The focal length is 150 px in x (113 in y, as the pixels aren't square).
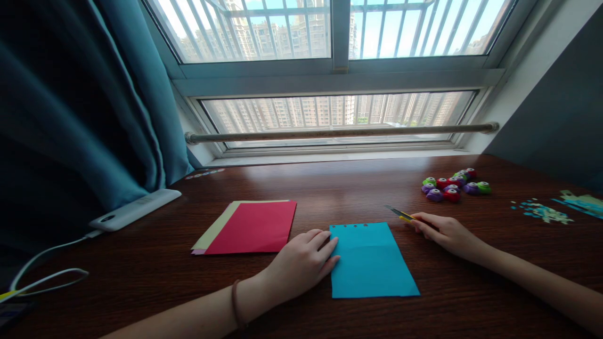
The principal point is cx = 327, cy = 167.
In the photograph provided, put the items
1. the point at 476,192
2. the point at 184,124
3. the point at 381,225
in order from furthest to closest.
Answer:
the point at 184,124 > the point at 476,192 > the point at 381,225

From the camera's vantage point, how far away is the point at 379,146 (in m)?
0.754

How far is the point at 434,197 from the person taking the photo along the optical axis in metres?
0.374

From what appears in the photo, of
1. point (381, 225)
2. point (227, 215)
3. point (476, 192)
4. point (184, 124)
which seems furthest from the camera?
point (184, 124)

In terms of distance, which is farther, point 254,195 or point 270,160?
point 270,160

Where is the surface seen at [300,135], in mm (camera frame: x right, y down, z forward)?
(-101, -161, 556)

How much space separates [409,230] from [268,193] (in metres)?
0.376

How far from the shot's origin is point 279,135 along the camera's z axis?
0.551m

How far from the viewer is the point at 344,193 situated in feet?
1.363

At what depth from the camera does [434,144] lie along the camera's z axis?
2.358 ft

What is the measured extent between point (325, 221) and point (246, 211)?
19.6 cm

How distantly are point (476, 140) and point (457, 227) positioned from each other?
666mm

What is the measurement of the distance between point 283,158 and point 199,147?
34.7 cm

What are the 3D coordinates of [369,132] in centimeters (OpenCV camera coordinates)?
(16.1, -17.7, 55.8)

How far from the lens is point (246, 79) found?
0.491 metres

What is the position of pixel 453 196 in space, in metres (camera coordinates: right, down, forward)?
(0.315, 0.096, 0.365)

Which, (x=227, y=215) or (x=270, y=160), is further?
(x=270, y=160)

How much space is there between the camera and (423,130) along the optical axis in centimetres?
57.3

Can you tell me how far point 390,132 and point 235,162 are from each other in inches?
26.20

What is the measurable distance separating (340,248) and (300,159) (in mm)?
471

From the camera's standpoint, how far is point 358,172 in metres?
0.538

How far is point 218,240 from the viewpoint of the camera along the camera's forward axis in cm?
29.0

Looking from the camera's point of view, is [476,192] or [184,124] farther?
[184,124]
